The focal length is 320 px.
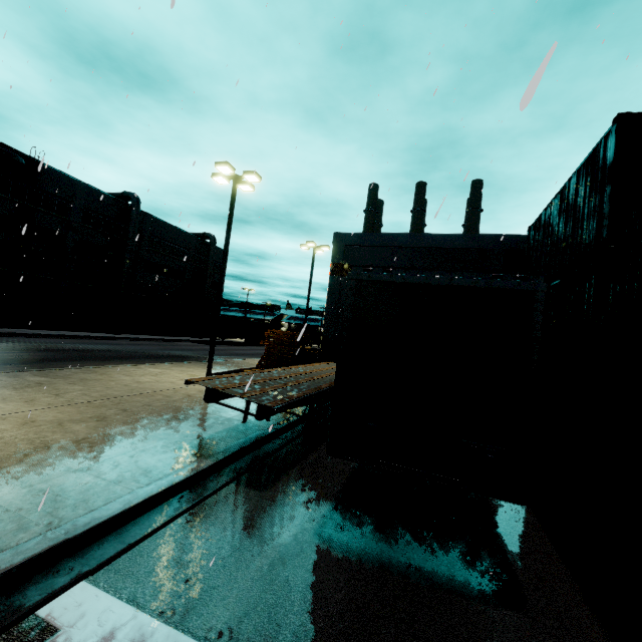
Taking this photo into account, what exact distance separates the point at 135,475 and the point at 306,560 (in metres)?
3.16

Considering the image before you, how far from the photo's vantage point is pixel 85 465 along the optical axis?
5484 millimetres

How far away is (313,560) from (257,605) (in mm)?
999

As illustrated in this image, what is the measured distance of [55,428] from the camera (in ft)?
22.7

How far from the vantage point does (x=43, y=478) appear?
492cm

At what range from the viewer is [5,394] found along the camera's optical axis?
884 cm

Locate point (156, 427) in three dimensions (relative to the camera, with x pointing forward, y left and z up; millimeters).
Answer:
(7773, 3972, -2587)

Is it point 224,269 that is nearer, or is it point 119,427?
point 119,427

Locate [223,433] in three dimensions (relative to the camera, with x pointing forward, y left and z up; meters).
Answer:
(7.93, 2.42, -2.79)

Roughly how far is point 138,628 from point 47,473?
3.35m

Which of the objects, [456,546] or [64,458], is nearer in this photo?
[456,546]

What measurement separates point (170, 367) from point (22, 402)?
28.8 feet

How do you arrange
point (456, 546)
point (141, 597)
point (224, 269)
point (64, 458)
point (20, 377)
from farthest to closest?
1. point (224, 269)
2. point (20, 377)
3. point (64, 458)
4. point (456, 546)
5. point (141, 597)

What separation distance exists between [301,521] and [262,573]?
1.26 meters

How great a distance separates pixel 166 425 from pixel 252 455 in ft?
8.03

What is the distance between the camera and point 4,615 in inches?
115

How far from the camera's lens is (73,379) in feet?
38.1

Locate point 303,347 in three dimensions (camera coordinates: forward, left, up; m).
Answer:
(18.70, 1.02, -1.55)

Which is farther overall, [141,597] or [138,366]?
[138,366]

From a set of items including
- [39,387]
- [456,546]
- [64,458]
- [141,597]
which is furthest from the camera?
[39,387]

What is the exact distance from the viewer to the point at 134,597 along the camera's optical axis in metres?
3.38

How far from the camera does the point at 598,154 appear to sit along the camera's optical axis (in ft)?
23.9

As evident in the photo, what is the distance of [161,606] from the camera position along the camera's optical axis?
10.9 ft
